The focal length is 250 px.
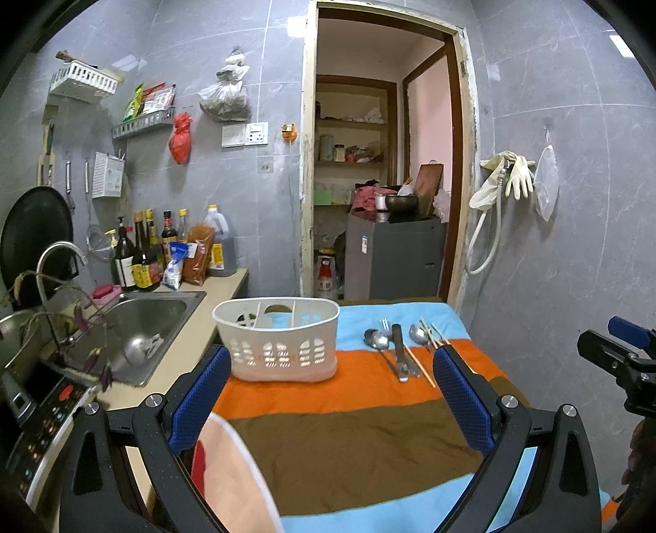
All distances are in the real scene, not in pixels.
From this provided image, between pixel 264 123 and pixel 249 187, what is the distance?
9.86 inches

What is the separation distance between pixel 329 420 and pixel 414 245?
1260 millimetres

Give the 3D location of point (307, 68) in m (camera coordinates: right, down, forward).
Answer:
(-0.083, -0.793, 0.713)

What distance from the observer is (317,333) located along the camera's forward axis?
353mm

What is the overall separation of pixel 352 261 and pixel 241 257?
0.92 meters

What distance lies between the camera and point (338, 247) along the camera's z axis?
1.95 meters

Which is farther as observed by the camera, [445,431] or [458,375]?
[445,431]

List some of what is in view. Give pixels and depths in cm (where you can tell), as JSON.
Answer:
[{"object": "grey cabinet", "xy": [394, 258], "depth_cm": 140.3}, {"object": "induction cooker", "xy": [37, 414]}, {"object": "white slotted utensil caddy", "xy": [281, 342], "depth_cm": 34.5}, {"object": "steel sink", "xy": [140, 324], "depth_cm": 65.7}]

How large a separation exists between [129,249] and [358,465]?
35.34 inches

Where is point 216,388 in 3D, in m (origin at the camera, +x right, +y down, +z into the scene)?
(-0.047, 0.046, 0.089)

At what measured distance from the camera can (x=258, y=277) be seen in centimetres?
96.4

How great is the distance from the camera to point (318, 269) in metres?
2.03

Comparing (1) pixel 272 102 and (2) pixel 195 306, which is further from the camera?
(1) pixel 272 102

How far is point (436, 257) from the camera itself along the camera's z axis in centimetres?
146.9

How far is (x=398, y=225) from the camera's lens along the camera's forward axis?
1.34 meters

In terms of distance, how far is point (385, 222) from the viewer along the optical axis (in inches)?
52.57

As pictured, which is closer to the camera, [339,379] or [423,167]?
[339,379]

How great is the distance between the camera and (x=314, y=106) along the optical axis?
2.568 feet
